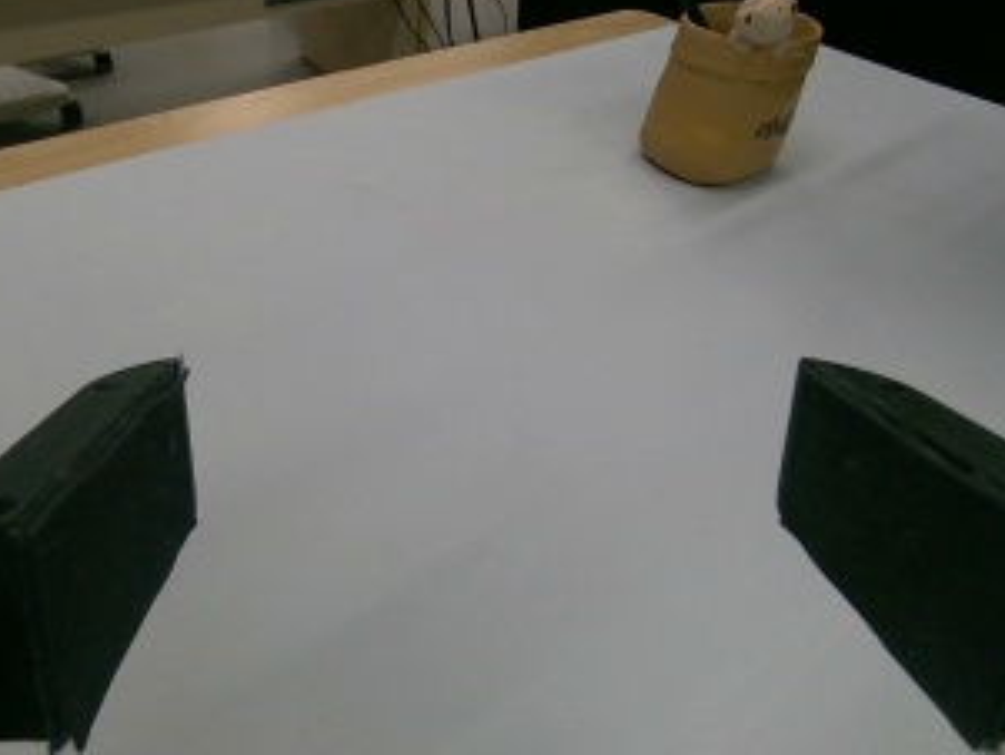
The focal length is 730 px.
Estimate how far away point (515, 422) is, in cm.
26.8
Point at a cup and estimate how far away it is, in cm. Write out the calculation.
Position in the image: (726, 95)
Edge pixels: (666, 69), (791, 115)
Apparent span = sqrt((791 - 666)^2 + (115 - 69)^2) = 133 px
Physical span ≈ 7.1 cm
Depth = focal length * physical span / apparent span = 730 * 7.1 / 133 = 39.0 cm
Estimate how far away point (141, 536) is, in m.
0.08
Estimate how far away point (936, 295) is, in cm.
33.4
